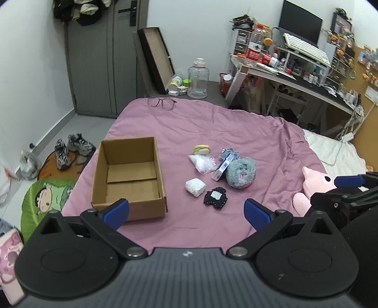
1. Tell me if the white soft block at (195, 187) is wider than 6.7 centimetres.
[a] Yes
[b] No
[b] No
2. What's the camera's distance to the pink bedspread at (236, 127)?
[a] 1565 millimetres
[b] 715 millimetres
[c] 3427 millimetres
[b] 715 millimetres
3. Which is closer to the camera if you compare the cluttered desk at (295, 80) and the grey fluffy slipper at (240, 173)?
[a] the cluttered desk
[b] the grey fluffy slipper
[b] the grey fluffy slipper
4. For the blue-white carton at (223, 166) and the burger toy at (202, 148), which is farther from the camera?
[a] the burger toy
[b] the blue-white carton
[a] the burger toy
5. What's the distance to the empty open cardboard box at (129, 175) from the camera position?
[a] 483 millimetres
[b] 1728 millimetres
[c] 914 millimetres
[a] 483 millimetres
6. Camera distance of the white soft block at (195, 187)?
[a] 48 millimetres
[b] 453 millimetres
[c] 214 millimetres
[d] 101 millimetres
[b] 453 millimetres
